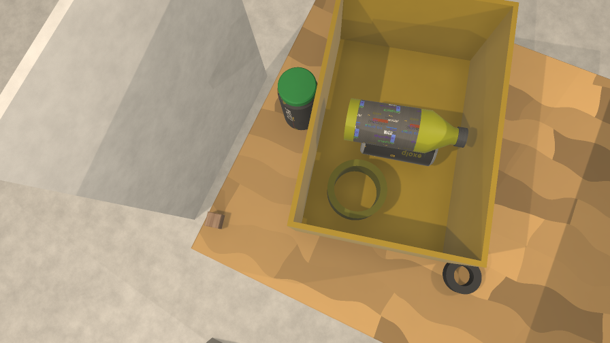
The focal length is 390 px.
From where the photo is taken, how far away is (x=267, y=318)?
1.343 m

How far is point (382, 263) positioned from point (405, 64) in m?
0.367

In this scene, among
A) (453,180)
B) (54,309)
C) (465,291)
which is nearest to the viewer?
(465,291)

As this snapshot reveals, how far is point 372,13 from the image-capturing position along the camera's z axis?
0.643m

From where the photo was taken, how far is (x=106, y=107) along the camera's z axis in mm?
717

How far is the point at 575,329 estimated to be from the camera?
2.064 ft

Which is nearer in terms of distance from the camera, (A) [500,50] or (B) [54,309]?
(A) [500,50]

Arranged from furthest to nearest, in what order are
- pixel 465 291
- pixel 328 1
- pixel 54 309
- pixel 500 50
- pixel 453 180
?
pixel 54 309 > pixel 328 1 > pixel 453 180 > pixel 465 291 > pixel 500 50

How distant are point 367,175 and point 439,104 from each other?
0.188 m

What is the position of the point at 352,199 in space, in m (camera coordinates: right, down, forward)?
(0.085, 0.050, 0.683)

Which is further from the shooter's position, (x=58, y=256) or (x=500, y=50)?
(x=58, y=256)

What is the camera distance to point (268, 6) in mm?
1571

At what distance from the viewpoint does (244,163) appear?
70.7cm

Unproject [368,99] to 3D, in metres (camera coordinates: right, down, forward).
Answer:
(0.118, -0.134, 0.716)

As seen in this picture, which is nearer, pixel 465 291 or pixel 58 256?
pixel 465 291

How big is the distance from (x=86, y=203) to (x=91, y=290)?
1.034ft

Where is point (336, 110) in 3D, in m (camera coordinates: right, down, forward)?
(0.058, -0.112, 0.715)

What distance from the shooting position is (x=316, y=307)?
2.146ft

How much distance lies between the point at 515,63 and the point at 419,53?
0.584 ft

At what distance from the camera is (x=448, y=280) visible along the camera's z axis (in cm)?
63.4

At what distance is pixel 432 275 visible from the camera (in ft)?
2.149

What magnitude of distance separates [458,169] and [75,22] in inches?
25.45

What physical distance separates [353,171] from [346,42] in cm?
25.2
